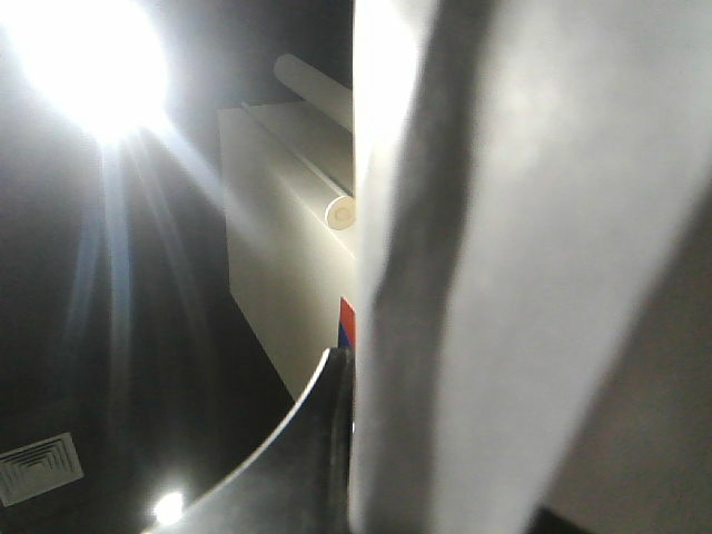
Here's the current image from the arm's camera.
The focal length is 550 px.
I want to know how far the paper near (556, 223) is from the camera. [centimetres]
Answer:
Maybe 6.7 cm.
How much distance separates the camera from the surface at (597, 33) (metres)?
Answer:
Estimated at 0.063 m.
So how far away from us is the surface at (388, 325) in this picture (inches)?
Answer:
It's roughly 3.2 in from the lens.
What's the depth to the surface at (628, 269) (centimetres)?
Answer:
It's about 6.7 cm away.
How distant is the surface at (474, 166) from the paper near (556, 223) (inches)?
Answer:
It's about 0.6 in.
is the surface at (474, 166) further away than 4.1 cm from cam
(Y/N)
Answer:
Y
